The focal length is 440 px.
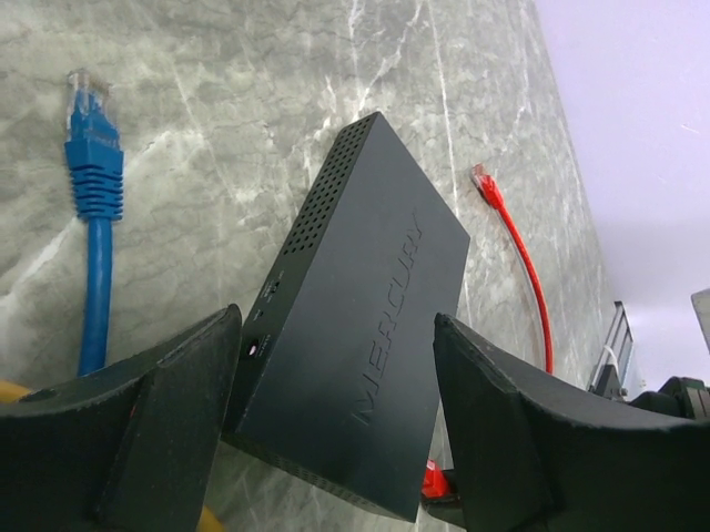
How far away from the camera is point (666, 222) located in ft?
2.05

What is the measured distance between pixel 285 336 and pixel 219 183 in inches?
2.61

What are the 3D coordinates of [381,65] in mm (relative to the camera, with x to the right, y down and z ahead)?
(17, -126, 269)

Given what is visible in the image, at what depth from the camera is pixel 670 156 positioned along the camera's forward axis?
1.962 ft

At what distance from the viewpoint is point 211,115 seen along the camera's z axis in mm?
168

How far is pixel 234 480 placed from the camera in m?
0.15

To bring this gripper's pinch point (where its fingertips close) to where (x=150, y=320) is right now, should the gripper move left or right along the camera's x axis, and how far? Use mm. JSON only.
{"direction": "left", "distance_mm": 59}

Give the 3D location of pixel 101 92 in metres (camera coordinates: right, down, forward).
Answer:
(-0.080, -0.056, 0.137)

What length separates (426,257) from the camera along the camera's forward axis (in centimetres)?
21.6

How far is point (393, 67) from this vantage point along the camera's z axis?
28.1cm

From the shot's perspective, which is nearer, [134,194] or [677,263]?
[134,194]

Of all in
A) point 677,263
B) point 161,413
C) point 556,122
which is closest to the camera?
point 161,413

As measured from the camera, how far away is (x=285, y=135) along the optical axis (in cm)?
19.6

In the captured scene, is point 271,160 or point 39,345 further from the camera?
point 271,160

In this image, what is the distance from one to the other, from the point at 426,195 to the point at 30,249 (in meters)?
0.17

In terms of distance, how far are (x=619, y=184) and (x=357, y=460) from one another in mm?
658

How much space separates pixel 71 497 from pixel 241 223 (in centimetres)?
11.8

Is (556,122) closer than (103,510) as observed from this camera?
No

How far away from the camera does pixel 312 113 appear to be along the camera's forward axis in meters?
0.21

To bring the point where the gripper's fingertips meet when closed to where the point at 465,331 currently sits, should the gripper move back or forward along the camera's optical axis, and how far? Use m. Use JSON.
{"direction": "back", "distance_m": 0.029}

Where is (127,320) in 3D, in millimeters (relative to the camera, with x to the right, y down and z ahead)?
(-69, 16, 132)

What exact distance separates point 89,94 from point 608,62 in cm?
69.7

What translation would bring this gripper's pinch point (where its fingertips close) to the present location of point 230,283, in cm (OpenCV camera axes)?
(-4.0, -1.2, 1.2)

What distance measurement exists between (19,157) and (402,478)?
0.17 m

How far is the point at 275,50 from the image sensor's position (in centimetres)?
20.1

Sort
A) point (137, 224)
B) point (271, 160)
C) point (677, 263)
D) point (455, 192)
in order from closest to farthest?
1. point (137, 224)
2. point (271, 160)
3. point (455, 192)
4. point (677, 263)

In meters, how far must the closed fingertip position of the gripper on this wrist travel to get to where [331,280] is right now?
0.02
